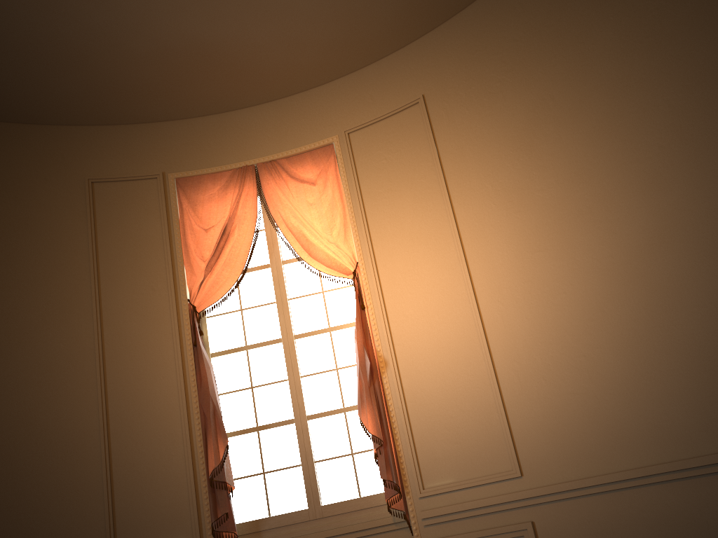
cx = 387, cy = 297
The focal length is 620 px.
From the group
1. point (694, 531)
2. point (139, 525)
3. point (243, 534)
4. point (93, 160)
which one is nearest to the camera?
point (694, 531)

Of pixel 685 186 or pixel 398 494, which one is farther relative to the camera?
pixel 398 494

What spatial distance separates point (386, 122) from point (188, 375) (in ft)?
7.88

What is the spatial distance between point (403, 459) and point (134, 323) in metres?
2.16

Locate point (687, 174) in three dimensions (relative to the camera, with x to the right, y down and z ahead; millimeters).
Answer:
(1615, -666, 3349)

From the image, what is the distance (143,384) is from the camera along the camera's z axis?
14.4ft

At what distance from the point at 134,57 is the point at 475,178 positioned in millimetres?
2546

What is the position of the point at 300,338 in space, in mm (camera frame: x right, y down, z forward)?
(-665, 307, 4737)

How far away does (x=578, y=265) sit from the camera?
380cm

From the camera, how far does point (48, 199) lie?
465 centimetres

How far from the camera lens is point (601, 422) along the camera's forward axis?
142 inches

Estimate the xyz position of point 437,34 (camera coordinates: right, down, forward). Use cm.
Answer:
(37, -199, 470)

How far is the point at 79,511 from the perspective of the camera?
401 cm

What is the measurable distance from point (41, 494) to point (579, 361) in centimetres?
348

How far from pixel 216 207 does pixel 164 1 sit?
1504 mm

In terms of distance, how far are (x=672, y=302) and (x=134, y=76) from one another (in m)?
3.96

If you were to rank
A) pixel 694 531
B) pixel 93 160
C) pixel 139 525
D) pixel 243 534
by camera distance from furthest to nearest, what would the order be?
pixel 93 160
pixel 243 534
pixel 139 525
pixel 694 531

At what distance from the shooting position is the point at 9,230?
4.46 meters

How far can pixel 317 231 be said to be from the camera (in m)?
4.76

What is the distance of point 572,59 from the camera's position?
394 cm

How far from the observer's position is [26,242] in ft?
14.7
